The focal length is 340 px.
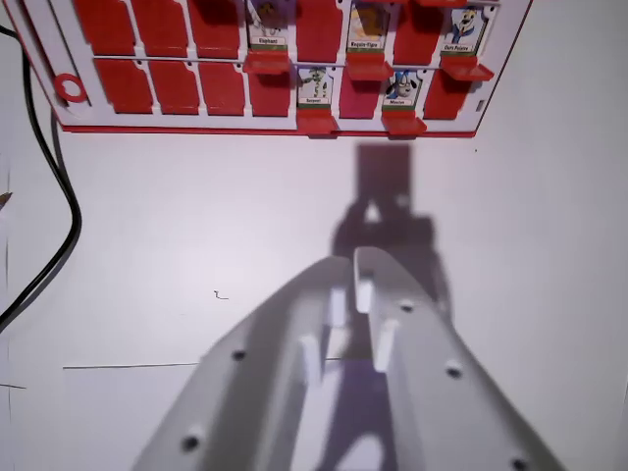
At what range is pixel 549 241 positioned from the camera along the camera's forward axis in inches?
10.94

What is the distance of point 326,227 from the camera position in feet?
0.868

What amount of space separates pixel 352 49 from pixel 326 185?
0.096m

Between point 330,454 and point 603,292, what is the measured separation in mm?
256

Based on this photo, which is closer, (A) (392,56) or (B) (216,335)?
(A) (392,56)

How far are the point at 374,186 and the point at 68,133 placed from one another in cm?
23.2

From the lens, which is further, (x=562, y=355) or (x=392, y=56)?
(x=562, y=355)

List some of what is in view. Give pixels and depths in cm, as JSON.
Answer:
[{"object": "red plastic flip-board", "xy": [177, 83], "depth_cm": 22.7}]

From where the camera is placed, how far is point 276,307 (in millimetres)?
75

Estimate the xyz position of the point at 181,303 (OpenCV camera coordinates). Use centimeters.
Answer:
(-10.0, 6.1, 25.5)

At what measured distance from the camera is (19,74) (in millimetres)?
250

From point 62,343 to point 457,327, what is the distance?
297 millimetres

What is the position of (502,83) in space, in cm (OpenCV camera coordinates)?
(15.3, -11.4, 27.8)

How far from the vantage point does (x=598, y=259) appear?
0.281 m

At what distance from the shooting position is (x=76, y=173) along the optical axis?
25.1 centimetres

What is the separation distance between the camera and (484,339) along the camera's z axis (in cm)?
27.0

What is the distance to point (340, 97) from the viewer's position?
24.1 cm
